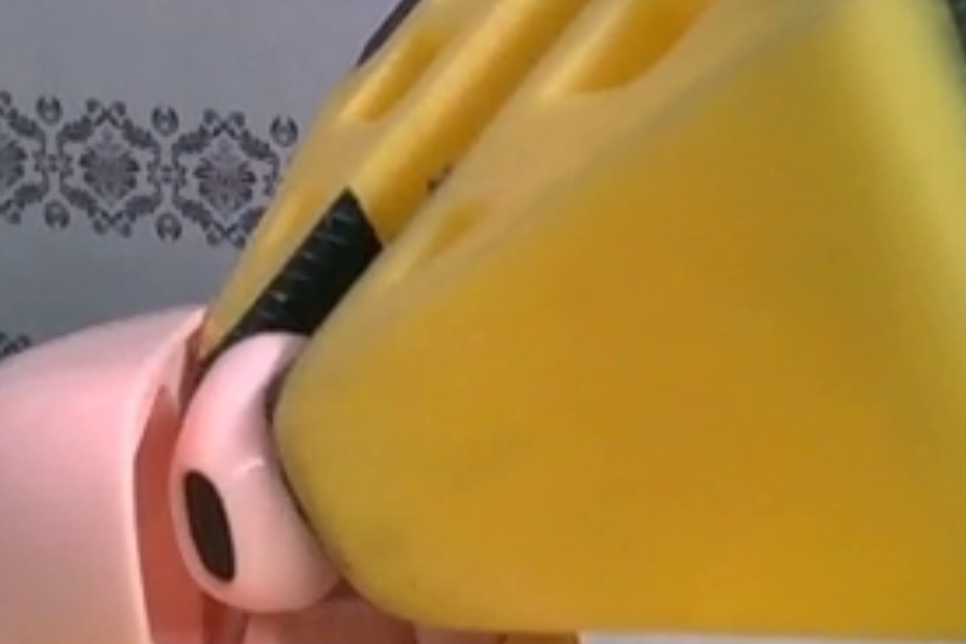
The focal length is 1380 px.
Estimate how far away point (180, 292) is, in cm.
70.4
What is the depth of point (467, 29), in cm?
9.4
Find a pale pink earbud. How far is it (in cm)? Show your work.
Position in the image: (257, 554)
Opposite edges: (227, 350), (265, 609)
Size in the image = √((265 - 227)² + (609 - 350)²) = 262 px
Actual size ≈ 1.4 cm
Depth = focal length × actual size / size in the image = 1380 × 1.4 / 262 = 7.4 cm
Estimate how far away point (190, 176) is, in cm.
67.6
